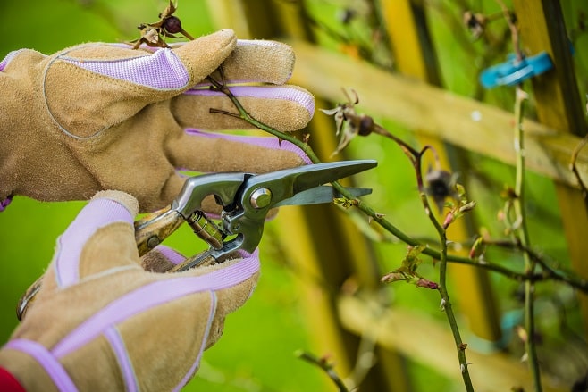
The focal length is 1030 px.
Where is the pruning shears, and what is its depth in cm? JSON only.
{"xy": [236, 211], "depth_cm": 50.5}
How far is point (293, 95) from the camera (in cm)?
50.9
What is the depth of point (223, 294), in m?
0.48
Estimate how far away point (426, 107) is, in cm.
67.2
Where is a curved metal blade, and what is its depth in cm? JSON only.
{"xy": [326, 173], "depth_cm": 50.6}
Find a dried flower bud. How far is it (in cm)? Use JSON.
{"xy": [440, 186], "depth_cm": 58.8}
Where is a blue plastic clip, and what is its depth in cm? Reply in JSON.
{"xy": [516, 70], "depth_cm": 55.8}
